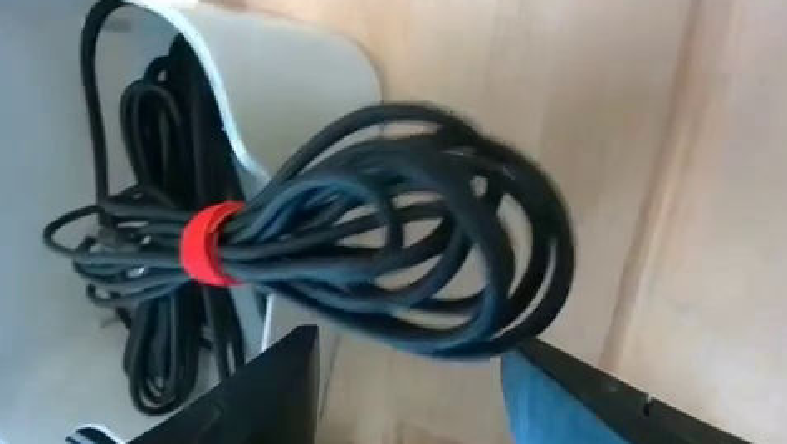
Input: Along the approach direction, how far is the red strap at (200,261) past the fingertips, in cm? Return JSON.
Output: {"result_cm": 2.5}
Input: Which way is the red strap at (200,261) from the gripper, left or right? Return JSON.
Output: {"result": "left"}
